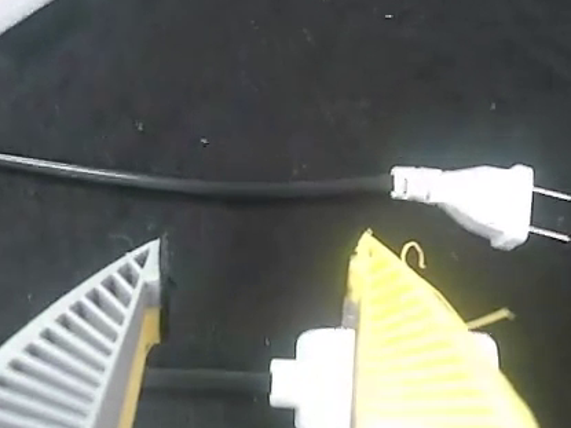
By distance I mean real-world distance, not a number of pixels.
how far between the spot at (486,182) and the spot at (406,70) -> I'd say 4.6cm.
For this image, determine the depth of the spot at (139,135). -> Approximately 18.6cm.
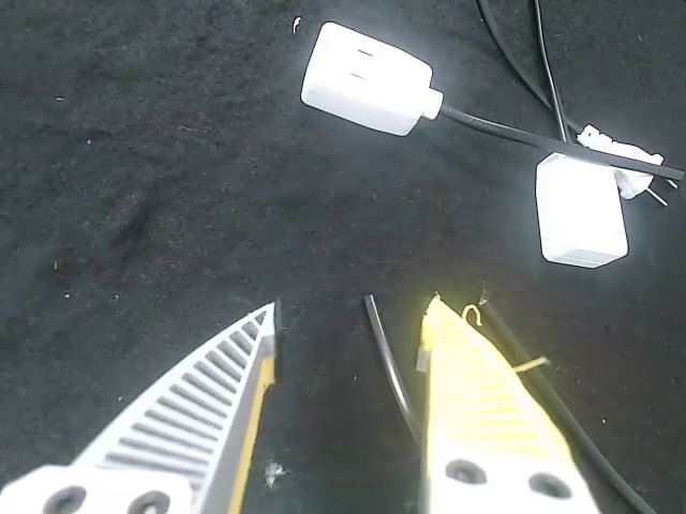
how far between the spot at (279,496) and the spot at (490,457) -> I'd say 10.6cm.
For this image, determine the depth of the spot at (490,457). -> Approximately 8.0cm.
